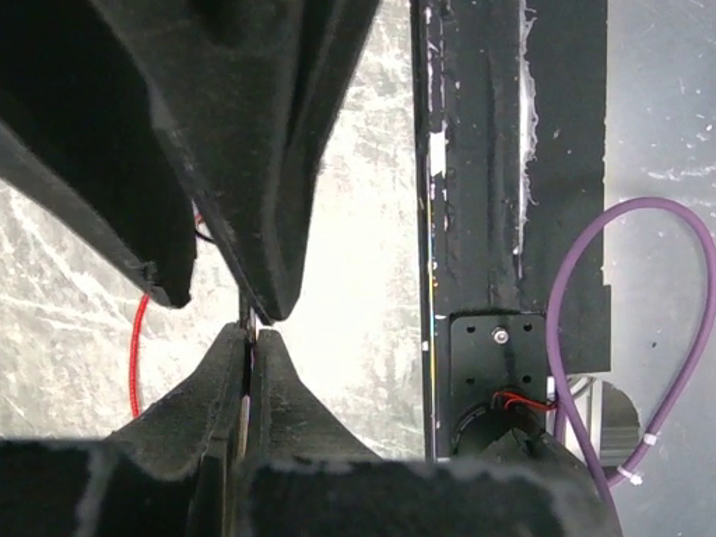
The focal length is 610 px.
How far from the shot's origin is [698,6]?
41.6 centimetres

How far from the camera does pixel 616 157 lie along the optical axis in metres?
0.44

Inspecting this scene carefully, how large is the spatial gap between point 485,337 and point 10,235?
14.86 inches

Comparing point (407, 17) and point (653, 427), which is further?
point (653, 427)

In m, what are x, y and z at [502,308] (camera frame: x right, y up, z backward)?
(0.105, -0.029, -0.461)

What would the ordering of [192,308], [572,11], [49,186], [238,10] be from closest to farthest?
[238,10] → [49,186] → [572,11] → [192,308]

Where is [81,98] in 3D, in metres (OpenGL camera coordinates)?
(-0.037, 0.023, -0.077)

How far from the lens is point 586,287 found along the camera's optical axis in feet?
1.49

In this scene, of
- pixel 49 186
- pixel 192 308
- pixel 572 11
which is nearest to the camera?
pixel 49 186

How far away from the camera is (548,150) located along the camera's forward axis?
1.423 feet

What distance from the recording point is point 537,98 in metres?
0.43

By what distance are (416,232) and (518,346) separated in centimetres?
11.3

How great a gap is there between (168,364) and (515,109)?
0.32m

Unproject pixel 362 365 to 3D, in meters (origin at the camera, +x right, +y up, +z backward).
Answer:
(0.002, -0.075, -0.472)

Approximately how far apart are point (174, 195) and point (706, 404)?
47.8 cm

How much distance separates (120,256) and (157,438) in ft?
0.11

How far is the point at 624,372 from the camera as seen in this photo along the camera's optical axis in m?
0.47

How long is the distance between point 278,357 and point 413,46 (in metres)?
0.36

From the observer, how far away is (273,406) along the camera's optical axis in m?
0.09

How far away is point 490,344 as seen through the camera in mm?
461

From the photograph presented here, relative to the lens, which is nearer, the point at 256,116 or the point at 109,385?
the point at 256,116

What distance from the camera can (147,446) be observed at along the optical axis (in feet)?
0.24

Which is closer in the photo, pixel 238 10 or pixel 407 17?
pixel 238 10
